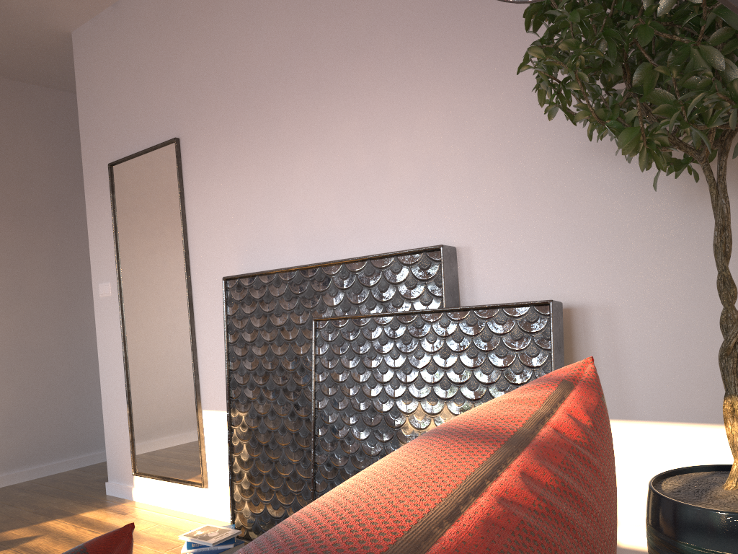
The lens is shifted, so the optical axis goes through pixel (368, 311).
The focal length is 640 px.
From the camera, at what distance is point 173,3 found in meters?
3.35

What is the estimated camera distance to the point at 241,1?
302cm

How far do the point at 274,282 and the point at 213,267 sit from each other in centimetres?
55

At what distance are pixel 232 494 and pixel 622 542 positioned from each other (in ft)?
5.78

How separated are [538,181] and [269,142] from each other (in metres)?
1.35

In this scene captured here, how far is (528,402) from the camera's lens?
0.45 meters

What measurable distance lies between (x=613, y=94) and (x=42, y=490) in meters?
4.18

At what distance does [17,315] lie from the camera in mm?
4610

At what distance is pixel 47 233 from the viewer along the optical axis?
481 centimetres

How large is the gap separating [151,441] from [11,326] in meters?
1.72

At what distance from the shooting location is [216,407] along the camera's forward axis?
3.30m

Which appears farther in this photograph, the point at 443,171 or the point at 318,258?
the point at 318,258

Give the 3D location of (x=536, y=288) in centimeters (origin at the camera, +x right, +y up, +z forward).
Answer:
(57, 8, 218)

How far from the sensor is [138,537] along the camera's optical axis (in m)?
3.15

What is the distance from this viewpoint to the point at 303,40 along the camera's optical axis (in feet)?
9.15

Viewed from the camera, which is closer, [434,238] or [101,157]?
[434,238]

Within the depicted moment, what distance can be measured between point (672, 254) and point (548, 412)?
1.68m

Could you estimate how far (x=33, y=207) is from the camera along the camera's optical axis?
4.74 m

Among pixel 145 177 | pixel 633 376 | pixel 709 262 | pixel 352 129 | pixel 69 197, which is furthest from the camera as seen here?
pixel 69 197

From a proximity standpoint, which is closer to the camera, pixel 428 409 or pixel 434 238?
pixel 428 409

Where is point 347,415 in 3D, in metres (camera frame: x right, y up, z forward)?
(-0.09, -0.40, 2.47)

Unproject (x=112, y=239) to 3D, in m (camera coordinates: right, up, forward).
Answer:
(-1.55, 0.43, 3.84)

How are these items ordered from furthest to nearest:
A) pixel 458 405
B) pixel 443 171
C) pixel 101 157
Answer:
pixel 101 157 → pixel 443 171 → pixel 458 405
